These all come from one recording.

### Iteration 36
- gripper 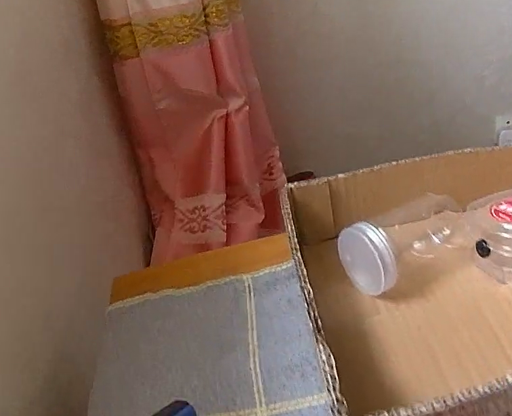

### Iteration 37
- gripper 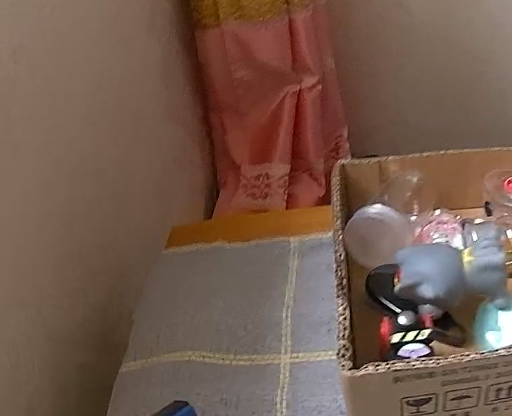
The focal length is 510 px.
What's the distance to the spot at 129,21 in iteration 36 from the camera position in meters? 0.710 meters
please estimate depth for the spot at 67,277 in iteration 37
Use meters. 0.419 meters
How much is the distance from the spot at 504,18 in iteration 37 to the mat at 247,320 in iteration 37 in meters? 1.003 meters
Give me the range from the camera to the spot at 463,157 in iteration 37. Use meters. 0.432 meters
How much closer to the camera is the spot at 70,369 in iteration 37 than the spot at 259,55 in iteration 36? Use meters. 0.692 meters
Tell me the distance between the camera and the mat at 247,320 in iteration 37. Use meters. 0.398 meters
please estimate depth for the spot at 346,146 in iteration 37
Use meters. 0.989 meters
